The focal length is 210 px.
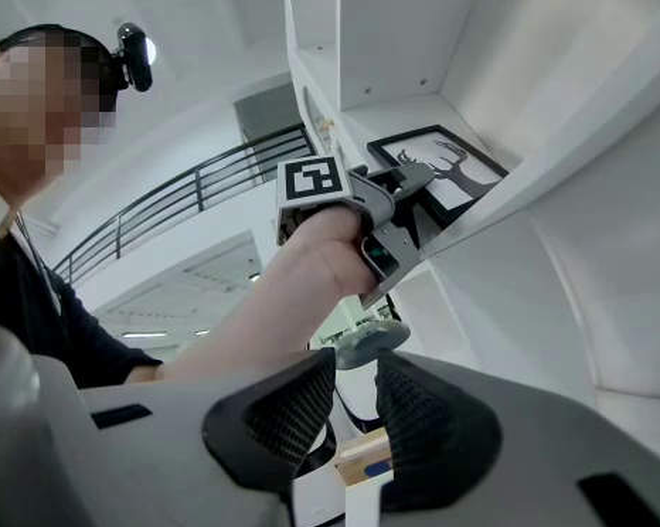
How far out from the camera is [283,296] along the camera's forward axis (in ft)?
0.525

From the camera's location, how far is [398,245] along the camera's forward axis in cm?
19.1

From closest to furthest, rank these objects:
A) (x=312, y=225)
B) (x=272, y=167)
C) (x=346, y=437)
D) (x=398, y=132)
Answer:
(x=312, y=225), (x=398, y=132), (x=346, y=437), (x=272, y=167)

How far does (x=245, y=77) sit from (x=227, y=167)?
1.493m

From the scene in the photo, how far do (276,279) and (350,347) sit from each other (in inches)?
39.64

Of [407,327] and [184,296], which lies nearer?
[407,327]

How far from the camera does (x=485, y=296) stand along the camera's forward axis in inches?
10.38

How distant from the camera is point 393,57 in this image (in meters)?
0.254

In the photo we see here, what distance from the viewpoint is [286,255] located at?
17.4 centimetres

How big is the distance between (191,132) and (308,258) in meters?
3.853

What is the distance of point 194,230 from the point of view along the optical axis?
2157 millimetres

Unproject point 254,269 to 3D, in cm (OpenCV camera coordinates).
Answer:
(-123.2, 11.4, 344.9)

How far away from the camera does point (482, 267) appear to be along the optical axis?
0.892ft

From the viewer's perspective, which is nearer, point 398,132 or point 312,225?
point 312,225

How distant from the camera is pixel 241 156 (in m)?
2.529

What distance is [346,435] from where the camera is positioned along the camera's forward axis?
1101 millimetres

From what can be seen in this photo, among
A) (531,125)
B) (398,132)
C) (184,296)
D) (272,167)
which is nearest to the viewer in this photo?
(531,125)

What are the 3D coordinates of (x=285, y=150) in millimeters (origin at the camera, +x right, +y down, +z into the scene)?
(-599, -1413, 2493)

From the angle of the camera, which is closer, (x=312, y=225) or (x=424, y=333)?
(x=312, y=225)

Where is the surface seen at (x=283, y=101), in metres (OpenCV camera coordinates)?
(-0.795, -2.492, 2.788)

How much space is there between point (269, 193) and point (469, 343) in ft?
7.184

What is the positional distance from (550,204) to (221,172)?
121.19 inches

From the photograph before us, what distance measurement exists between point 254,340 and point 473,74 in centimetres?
51.3
